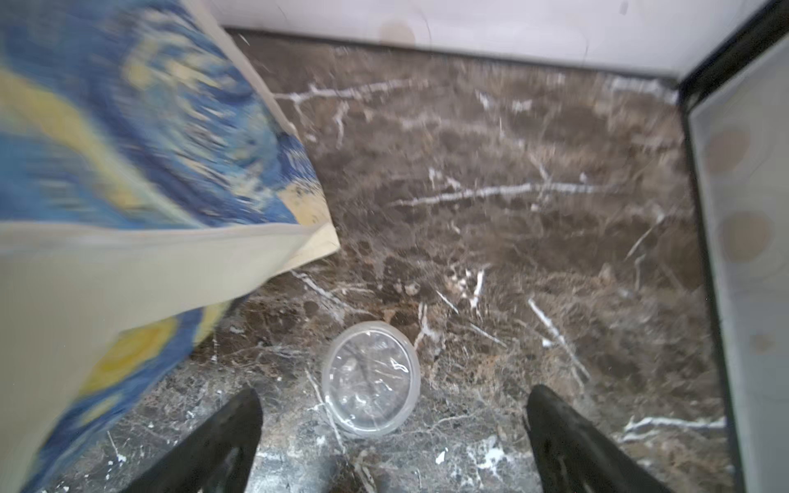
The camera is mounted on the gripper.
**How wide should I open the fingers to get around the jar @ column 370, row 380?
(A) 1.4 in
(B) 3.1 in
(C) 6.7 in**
(B)

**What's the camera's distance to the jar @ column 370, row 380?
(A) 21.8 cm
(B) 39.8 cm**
(A)

